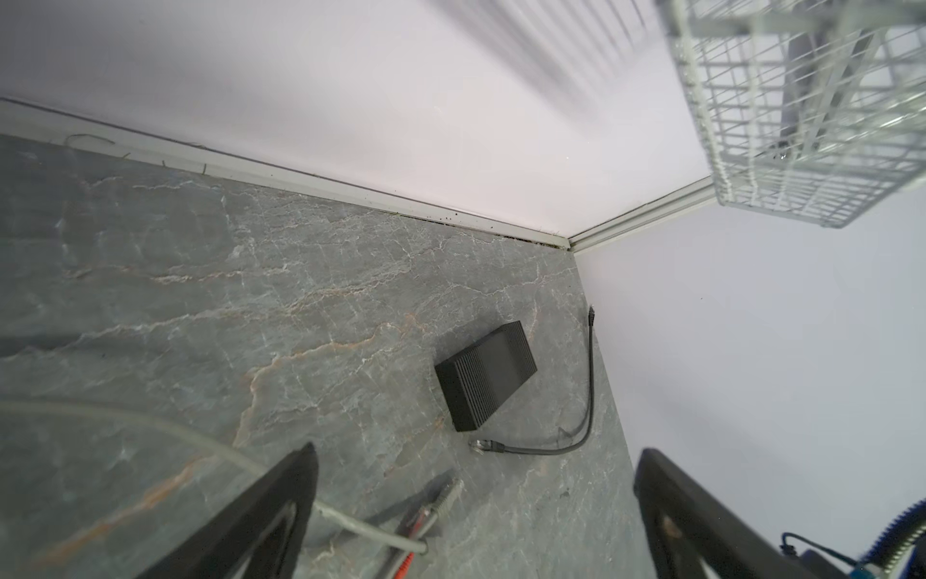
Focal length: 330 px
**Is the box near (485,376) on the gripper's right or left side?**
Right.

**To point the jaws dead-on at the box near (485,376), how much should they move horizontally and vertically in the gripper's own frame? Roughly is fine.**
Right 2 centimetres, down 15 centimetres.

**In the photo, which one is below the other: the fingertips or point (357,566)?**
Point (357,566).

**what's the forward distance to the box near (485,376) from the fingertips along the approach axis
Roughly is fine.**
Roughly 21 centimetres.

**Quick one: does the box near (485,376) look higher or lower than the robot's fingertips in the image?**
Higher.

